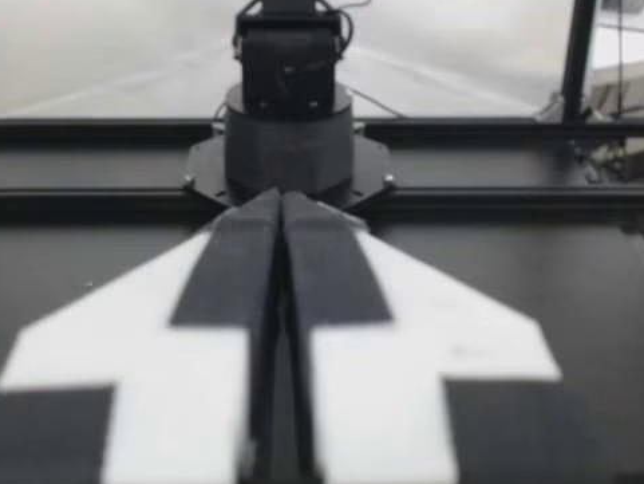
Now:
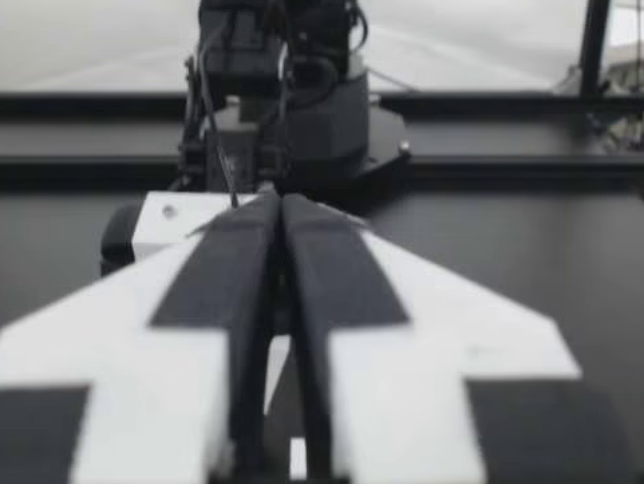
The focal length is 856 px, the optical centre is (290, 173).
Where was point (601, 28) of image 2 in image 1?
[584, 55]
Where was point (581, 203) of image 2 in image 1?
[563, 235]
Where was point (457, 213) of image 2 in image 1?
[440, 247]
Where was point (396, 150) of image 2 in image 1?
[381, 183]
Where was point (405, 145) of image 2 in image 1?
[389, 177]
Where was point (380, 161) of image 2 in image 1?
[365, 194]
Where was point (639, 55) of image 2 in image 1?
[621, 79]
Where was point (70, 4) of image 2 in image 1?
[55, 31]
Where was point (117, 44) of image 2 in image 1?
[103, 70]
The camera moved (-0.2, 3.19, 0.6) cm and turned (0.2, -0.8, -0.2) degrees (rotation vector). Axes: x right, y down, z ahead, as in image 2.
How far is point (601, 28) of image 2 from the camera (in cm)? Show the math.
In image 1: (584, 55)
Lens distortion: small
With the camera's turn undone = (584, 55) rotated by (-0.2, 0.8, 0.2) degrees = (598, 59)
Parallax in y = 59 - 28 = 31 px
Pixels from centre = 59 - 173 = -114 px
Depth = (focal length * move down - pixels from centre * move ahead) / parallax = (856 * 3.19 - (-114) * 0.6) / 31 = (2730.64 - (-68.4)) / 31 = 2799.04 / 31 = 90.3 cm
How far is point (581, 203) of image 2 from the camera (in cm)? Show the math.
In image 1: (563, 235)
Lens distortion: small
With the camera's turn undone = (563, 235) rotated by (-0.2, 0.8, 0.2) degrees = (576, 239)
Parallax in y = 239 - 203 = 36 px
Pixels from centre = 239 - 173 = 66 px
Depth = (focal length * move down - pixels from centre * move ahead) / parallax = (856 * 3.19 - 66 * 0.6) / 36 = (2730.64 - 39.6) / 36 = 2691.04 / 36 = 74.8 cm
